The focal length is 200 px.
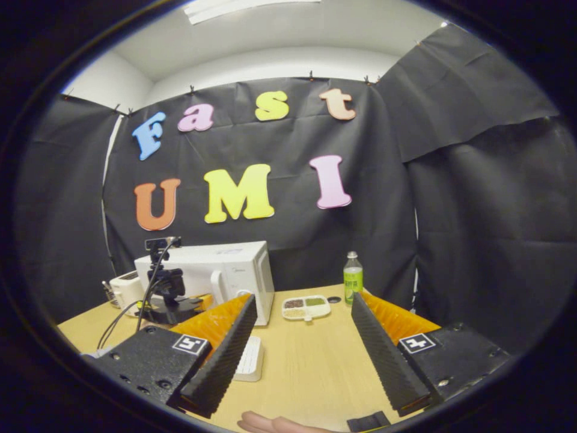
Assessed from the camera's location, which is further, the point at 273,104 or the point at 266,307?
the point at 273,104

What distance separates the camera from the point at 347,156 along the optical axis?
89.8 cm

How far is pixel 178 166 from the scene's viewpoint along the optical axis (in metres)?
0.872

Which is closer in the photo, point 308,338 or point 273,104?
point 308,338

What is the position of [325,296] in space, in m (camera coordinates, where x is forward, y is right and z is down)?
(0.687, 0.143, 0.355)

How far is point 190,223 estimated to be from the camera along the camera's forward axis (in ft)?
2.824

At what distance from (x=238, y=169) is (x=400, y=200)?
0.843 metres

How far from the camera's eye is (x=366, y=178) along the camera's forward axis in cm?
90.6

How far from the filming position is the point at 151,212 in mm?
827

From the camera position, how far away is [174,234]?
84.3 cm

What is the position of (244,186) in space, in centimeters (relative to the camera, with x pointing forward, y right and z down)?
(90.1, -21.4, -16.3)

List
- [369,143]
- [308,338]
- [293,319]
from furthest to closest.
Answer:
[369,143], [293,319], [308,338]

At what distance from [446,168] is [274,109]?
0.938 metres

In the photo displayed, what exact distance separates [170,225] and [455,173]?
1336 mm

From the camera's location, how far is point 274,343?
0.392 meters

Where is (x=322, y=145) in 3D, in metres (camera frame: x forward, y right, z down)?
(0.923, 0.172, -0.420)

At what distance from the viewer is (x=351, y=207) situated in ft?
2.948

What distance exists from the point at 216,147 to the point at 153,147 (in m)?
0.409

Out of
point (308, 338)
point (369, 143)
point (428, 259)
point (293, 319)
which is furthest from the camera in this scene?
point (369, 143)

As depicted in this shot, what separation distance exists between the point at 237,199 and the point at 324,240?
0.470 metres

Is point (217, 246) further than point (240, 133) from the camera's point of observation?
No

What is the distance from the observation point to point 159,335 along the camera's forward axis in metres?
0.063

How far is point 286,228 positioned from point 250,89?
98.9cm
